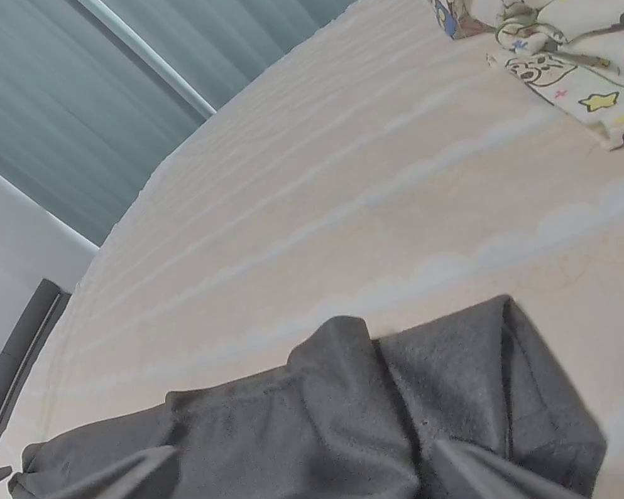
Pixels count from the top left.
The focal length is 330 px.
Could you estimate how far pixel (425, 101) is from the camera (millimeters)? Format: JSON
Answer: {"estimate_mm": 241}
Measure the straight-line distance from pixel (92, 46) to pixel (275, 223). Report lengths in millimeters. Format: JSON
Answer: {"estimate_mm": 1754}
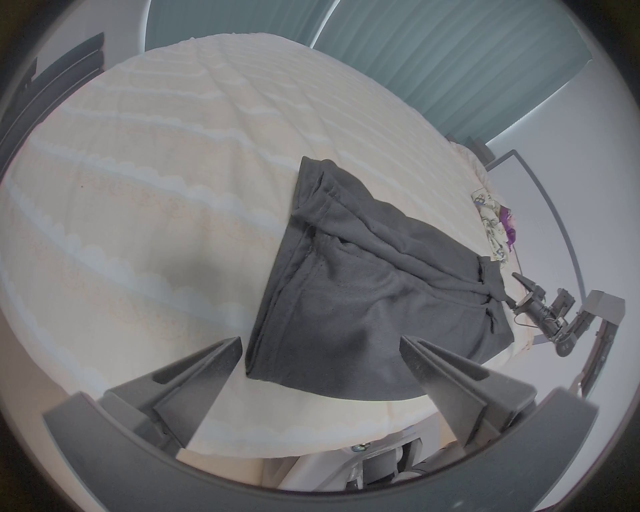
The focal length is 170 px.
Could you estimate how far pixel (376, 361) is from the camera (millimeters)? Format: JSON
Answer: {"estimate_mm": 119}
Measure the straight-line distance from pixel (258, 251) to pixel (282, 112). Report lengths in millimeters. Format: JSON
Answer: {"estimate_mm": 212}
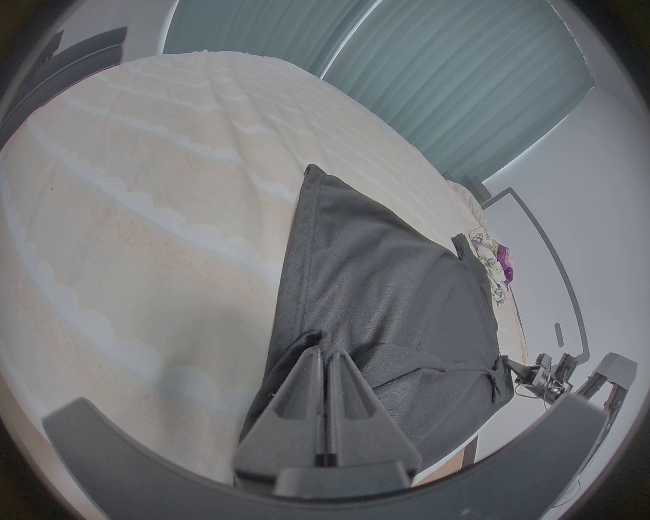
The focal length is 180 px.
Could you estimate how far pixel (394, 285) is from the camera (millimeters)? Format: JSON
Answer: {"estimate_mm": 157}
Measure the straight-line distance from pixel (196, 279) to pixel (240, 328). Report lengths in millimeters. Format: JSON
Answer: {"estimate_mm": 37}
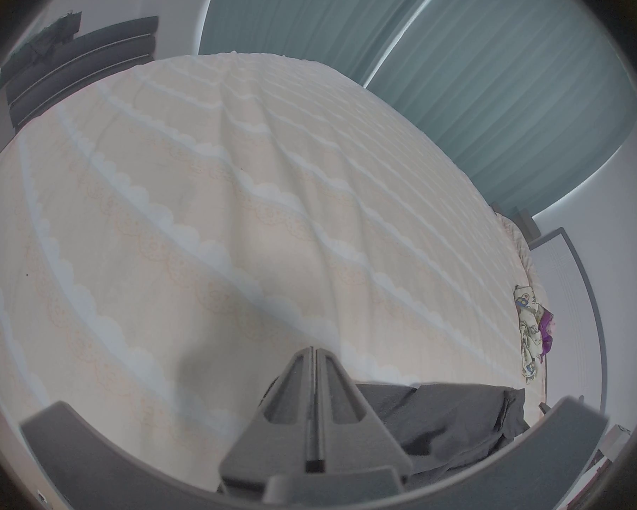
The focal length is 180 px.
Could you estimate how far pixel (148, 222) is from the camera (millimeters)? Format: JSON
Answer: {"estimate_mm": 97}
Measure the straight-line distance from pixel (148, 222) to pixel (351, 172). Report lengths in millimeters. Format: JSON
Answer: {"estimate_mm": 227}
